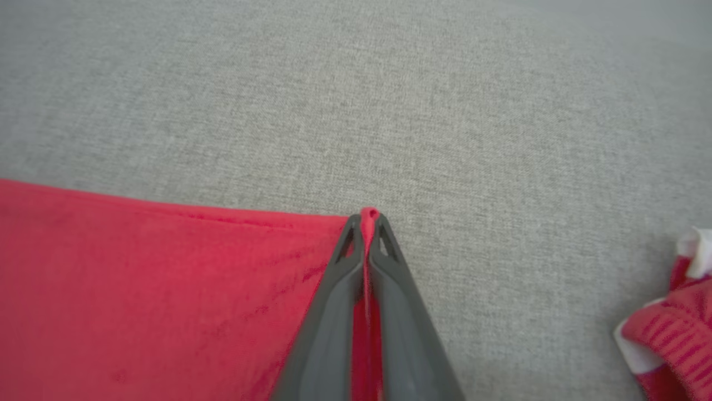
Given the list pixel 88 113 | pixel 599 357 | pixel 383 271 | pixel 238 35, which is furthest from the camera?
pixel 238 35

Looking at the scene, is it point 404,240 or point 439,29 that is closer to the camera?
point 404,240

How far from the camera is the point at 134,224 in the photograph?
107mm

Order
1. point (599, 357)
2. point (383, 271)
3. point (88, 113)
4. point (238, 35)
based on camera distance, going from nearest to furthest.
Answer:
point (383, 271)
point (599, 357)
point (88, 113)
point (238, 35)

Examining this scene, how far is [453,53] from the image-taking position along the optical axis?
0.532 feet

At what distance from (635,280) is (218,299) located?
17.4 cm

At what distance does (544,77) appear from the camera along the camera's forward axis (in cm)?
16.2

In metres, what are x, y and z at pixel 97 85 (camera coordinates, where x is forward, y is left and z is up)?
(0.131, 0.128, 0.056)

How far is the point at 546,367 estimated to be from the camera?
0.102 metres

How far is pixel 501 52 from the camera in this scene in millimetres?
168

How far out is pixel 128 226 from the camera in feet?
0.348

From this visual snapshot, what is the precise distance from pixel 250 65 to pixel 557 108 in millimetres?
170

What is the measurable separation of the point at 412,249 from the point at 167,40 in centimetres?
16.8

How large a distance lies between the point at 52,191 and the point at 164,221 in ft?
0.172

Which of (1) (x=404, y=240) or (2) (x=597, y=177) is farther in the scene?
(2) (x=597, y=177)

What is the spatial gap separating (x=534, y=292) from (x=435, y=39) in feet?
0.486

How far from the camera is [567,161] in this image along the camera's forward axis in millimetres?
138

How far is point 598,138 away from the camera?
0.147 m

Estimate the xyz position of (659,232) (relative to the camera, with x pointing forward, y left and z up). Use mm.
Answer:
(126, -146, -17)

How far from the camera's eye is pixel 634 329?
0.093 metres

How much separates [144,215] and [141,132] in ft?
0.137

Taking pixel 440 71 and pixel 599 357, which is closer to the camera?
pixel 599 357

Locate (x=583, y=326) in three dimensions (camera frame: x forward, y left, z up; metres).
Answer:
(0.108, -0.092, -0.052)
